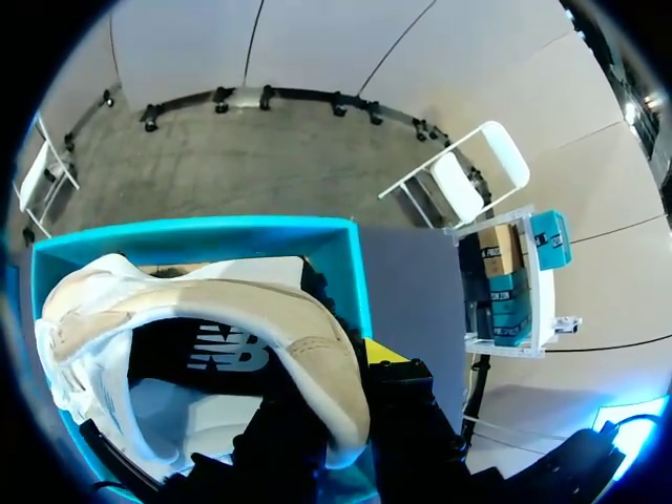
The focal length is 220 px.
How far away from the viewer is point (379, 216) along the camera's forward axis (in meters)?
1.32

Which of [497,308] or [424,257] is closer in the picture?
[424,257]

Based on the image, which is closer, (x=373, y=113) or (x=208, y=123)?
(x=208, y=123)

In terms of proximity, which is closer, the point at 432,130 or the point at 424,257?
the point at 424,257

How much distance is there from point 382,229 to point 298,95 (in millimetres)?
1509

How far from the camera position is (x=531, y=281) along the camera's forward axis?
33.73 inches

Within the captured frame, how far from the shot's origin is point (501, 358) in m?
1.33

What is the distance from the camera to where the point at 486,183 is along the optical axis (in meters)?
1.88

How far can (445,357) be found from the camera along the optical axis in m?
0.38

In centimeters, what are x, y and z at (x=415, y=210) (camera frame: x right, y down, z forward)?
(44.9, -33.1, 146.5)

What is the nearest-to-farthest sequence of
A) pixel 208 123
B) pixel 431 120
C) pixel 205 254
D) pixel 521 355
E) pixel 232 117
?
1. pixel 205 254
2. pixel 521 355
3. pixel 208 123
4. pixel 232 117
5. pixel 431 120

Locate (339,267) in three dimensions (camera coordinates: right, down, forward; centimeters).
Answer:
(-0.9, 0.8, 19.3)

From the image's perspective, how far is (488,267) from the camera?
1097 mm

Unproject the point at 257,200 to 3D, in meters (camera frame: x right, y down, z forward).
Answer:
(-0.472, -0.297, 1.032)

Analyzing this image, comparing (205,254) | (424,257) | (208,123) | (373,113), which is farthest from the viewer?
(373,113)

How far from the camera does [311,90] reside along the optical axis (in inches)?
51.66

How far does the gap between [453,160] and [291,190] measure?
955 millimetres

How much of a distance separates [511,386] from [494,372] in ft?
0.74

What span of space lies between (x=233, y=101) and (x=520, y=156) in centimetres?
179.9

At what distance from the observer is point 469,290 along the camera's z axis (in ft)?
4.12

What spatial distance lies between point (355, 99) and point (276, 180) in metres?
0.94

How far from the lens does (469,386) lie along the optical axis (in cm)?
143.8

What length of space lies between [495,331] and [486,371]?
667 millimetres
